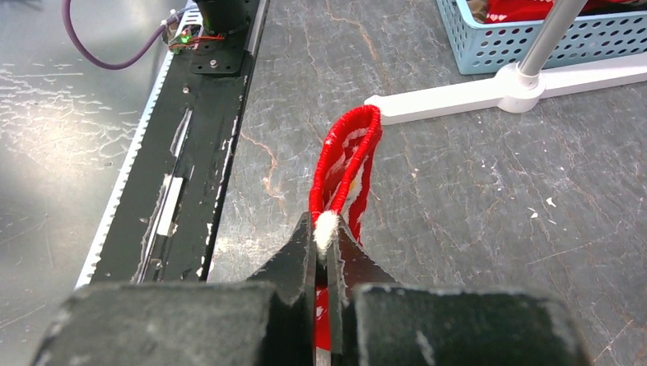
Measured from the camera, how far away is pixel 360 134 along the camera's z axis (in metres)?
0.145

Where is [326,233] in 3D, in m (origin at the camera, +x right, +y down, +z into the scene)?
(0.001, 0.016, 0.114)

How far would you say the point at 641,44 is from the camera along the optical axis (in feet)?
1.370

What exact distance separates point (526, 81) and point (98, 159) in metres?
0.514

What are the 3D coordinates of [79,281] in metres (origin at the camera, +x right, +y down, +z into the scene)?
(-0.249, 0.101, 0.364)

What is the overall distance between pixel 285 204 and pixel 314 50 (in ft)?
0.782

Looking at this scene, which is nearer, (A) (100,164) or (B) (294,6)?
(A) (100,164)

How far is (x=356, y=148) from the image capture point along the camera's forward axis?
0.474 ft

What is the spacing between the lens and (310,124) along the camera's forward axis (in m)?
0.438

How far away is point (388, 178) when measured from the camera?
396mm

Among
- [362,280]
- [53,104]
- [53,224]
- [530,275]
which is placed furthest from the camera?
[53,104]

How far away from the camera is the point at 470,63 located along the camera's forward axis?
0.436 metres

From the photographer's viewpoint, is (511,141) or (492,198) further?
(511,141)

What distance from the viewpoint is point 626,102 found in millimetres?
420

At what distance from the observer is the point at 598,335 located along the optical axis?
1.013 ft

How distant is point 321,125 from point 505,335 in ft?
1.359

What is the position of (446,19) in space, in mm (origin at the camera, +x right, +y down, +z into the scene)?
(169, -225, 481)

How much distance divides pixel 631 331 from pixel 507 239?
122 mm

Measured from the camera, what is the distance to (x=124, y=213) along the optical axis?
1.297 feet

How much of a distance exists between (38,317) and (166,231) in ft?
0.462

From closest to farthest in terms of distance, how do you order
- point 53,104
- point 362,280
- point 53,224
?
point 362,280 < point 53,224 < point 53,104

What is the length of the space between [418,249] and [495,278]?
0.247 feet

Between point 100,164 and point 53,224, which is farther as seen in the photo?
point 100,164
